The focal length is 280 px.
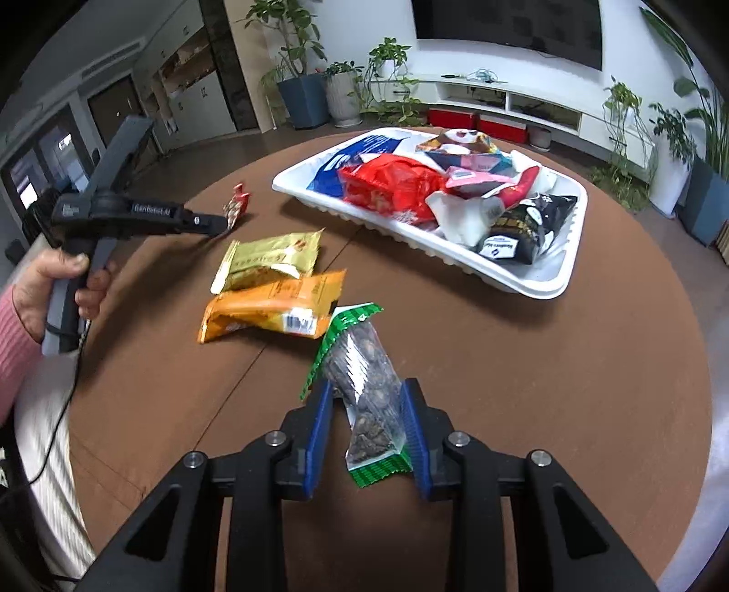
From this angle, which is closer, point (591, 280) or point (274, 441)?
point (274, 441)

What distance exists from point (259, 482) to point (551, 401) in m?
0.15

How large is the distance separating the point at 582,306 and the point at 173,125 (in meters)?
4.84

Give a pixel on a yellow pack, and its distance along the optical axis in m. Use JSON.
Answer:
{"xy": [269, 264], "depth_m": 0.186}

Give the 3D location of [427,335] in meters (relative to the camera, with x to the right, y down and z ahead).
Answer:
(0.037, 0.011, 0.166)

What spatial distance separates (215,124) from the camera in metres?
2.47

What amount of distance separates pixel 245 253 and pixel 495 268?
0.581 ft

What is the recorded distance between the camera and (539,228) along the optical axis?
0.509 feet

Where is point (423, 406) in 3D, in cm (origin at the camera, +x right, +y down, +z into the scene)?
(2.1, 3.3, 9.6)

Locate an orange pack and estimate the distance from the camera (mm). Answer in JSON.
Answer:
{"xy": [274, 314], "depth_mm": 157}

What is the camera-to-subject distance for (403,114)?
1554 millimetres

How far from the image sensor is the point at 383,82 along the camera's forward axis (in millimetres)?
1470

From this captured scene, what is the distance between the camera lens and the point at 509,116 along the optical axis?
1.27 metres

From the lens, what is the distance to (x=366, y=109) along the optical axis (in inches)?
66.32

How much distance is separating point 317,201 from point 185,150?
430.2 centimetres

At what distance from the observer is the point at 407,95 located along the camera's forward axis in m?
1.48

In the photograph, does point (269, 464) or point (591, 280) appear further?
point (591, 280)

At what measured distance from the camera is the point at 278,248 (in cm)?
19.5

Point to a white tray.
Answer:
[542,278]

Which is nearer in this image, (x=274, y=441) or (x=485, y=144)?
(x=274, y=441)
